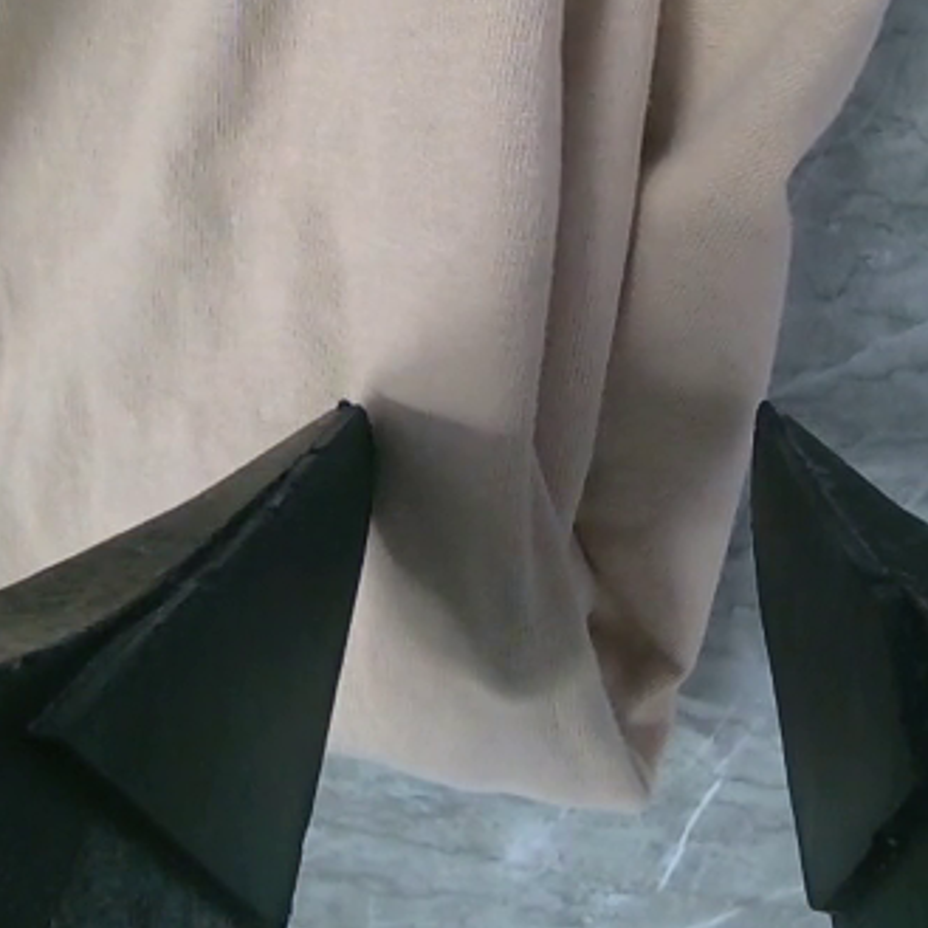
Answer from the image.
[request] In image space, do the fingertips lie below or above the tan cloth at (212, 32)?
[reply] below
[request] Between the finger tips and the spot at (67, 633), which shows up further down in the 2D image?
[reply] the spot at (67, 633)
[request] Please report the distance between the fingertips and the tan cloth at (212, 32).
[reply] 7.3 centimetres
